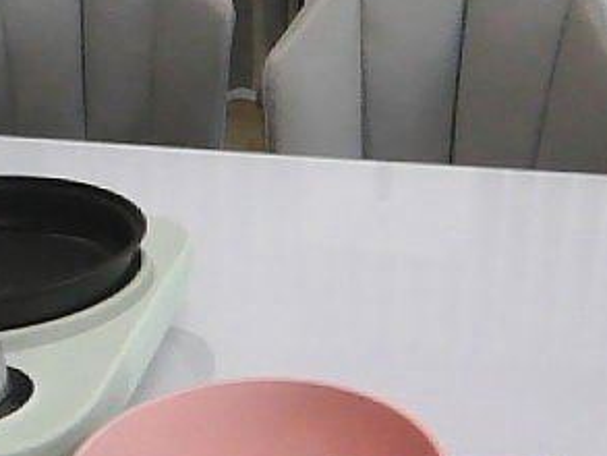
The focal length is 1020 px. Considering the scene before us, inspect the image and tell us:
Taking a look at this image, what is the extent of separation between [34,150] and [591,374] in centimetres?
54.9

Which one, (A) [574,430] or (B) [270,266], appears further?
(B) [270,266]

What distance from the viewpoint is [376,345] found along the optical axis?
574mm

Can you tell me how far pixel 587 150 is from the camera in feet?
4.034

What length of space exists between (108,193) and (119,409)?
0.558 ft

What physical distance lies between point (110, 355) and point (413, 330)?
21.4cm

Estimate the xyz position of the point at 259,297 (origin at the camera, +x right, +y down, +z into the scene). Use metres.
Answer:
(-0.027, 0.043, 0.630)

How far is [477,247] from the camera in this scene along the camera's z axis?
72.1cm

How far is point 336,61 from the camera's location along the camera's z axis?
1312mm

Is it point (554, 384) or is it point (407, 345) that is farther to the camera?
point (407, 345)

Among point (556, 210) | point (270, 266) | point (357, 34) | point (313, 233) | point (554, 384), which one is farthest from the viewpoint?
point (357, 34)

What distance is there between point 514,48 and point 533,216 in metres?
0.570

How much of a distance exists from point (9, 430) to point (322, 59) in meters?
0.975

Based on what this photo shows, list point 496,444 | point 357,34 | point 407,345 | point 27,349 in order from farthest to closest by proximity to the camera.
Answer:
point 357,34 → point 407,345 → point 496,444 → point 27,349

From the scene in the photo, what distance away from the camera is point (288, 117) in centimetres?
128.4

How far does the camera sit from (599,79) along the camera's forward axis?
3.975ft

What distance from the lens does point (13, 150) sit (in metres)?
0.907

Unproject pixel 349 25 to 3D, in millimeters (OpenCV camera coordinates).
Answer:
(59, -259, 1322)

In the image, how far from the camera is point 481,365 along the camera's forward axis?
555 millimetres

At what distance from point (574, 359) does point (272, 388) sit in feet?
0.740

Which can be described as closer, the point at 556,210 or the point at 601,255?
the point at 601,255

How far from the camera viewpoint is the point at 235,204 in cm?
79.3

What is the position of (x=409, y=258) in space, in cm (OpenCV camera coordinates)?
(7.3, 2.1, 69.8)
